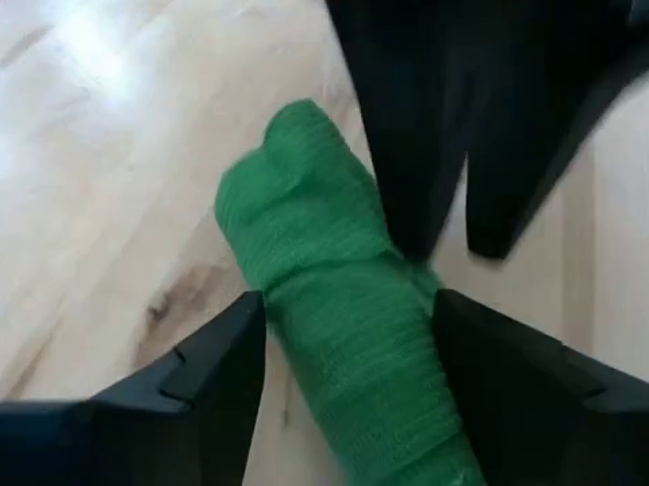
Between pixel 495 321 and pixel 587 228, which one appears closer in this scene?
pixel 495 321

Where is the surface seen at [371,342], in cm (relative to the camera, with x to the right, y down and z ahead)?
(1.0, 2.2, 9.8)

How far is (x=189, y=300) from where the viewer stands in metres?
0.142

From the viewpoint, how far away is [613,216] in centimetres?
17.5

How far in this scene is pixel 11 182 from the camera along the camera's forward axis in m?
0.164

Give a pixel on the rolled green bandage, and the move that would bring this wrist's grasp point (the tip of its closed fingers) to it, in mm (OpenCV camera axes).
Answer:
[340, 311], offset (-2, -2, -7)

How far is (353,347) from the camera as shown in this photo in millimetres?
98

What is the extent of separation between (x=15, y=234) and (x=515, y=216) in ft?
0.551

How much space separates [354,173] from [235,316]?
0.175ft

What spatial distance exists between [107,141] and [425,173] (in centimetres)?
14.0

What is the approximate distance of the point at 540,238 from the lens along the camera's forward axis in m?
0.167

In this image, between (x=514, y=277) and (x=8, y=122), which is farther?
(x=8, y=122)

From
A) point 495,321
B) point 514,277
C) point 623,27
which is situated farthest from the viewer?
point 514,277

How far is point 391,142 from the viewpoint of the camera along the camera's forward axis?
111 mm

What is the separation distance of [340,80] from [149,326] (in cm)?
14.7

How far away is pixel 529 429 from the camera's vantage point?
71 mm

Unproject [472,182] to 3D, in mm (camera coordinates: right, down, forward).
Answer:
(47, -19, 141)

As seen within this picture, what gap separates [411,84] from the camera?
0.102m
